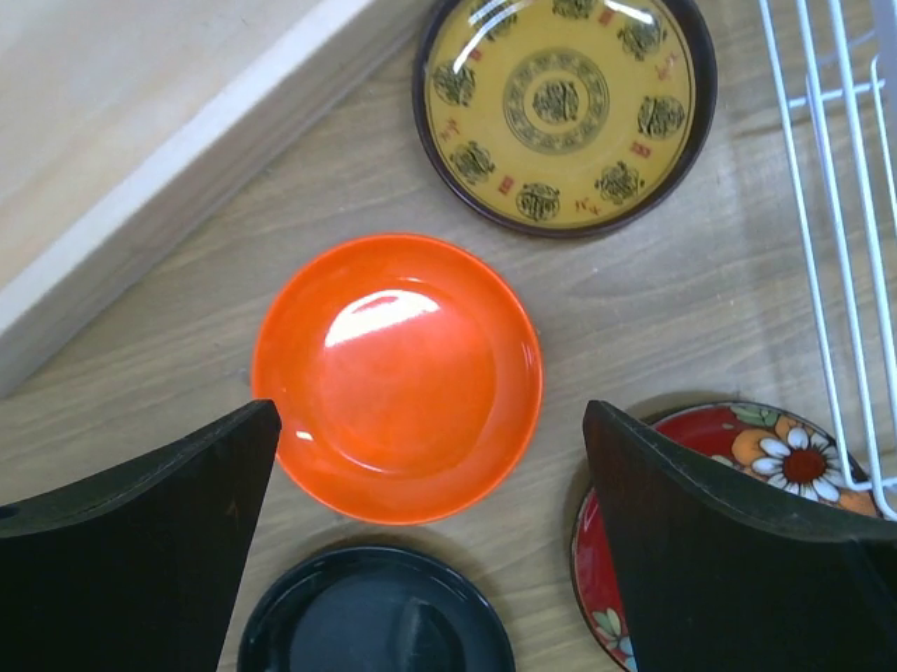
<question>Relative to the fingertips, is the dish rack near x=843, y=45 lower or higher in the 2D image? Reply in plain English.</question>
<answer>The dish rack near x=843, y=45 is higher in the 2D image.</answer>
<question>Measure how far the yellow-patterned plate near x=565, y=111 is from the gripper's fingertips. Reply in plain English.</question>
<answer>About 20.7 cm straight-line.</answer>
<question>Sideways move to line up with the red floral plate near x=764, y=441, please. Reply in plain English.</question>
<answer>16.9 cm right, more or less.</answer>
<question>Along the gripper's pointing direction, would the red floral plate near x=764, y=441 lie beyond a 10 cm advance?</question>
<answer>No.</answer>
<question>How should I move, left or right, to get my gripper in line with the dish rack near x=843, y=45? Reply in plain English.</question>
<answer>Should be right.</answer>
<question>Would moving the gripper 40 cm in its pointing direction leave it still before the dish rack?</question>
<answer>No.</answer>
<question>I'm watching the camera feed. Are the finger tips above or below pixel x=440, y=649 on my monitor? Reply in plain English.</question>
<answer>The finger tips appear above pixel x=440, y=649 in the photo.</answer>
